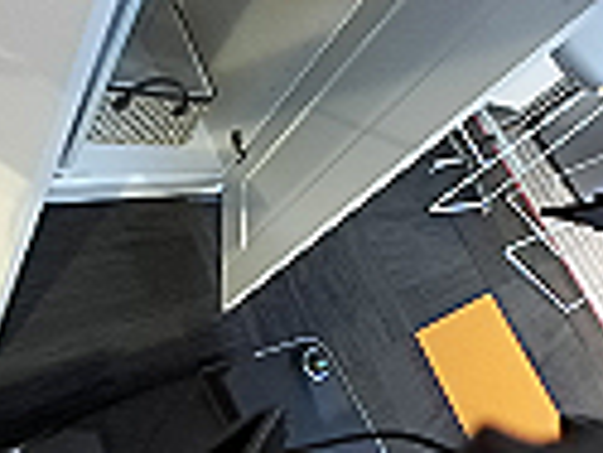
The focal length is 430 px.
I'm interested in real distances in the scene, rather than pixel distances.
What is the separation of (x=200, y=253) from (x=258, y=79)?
1.518 ft

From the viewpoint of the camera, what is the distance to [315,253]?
1399 mm

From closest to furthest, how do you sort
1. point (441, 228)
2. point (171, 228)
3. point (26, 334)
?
point (26, 334) < point (171, 228) < point (441, 228)

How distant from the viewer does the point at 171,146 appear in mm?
1167

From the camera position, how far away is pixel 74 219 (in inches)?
39.27

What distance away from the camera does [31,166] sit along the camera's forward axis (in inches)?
13.83

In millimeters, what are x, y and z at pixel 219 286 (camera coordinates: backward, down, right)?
(-1125, 155, -208)

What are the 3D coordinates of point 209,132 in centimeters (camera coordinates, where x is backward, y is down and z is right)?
(-126.0, -26.7, -25.7)

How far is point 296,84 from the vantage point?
0.995 m

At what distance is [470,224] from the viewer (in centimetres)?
215.9

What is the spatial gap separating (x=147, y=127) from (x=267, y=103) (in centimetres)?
29.1

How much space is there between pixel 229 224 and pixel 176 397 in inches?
19.89

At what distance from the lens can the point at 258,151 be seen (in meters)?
1.091

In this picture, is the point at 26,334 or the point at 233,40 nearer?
the point at 26,334

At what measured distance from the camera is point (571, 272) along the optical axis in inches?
106.02

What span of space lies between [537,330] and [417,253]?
83.3cm

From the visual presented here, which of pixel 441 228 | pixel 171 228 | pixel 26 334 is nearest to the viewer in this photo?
pixel 26 334

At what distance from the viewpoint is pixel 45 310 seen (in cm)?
86.7

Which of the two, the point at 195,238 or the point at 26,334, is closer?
the point at 26,334

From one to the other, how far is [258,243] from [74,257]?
0.385m

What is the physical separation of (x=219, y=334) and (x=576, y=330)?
216.2 centimetres

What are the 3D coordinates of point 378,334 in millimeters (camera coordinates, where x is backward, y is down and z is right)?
(-1359, 348, 247)

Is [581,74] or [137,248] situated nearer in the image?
[137,248]
